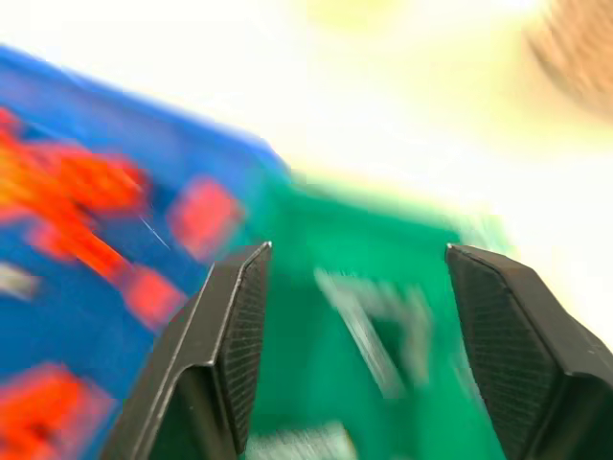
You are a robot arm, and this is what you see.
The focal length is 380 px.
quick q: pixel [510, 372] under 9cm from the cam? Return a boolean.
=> true
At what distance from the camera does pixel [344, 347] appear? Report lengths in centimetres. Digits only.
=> 19.5
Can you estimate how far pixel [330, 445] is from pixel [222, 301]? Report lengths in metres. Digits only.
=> 0.139
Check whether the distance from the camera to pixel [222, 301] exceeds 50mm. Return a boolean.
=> true
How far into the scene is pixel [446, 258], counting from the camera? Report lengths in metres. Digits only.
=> 0.098
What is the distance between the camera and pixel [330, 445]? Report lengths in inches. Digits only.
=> 6.8
